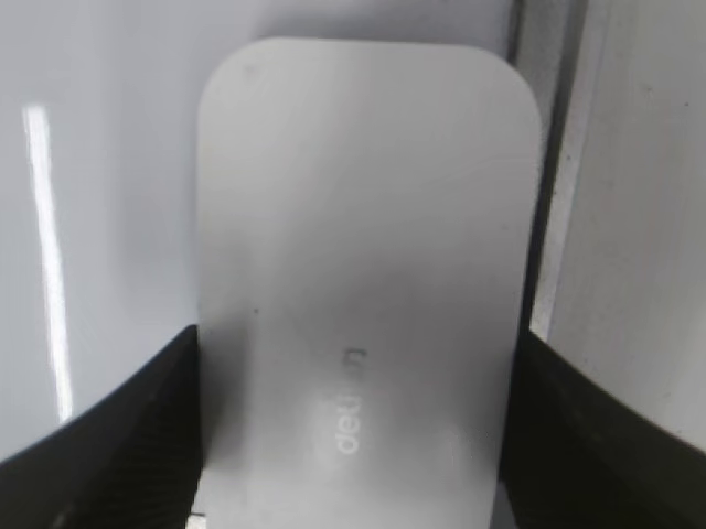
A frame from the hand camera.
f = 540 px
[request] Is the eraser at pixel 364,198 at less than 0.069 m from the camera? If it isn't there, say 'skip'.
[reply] Nope.
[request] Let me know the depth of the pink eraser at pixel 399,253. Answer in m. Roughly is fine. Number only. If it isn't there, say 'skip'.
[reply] skip
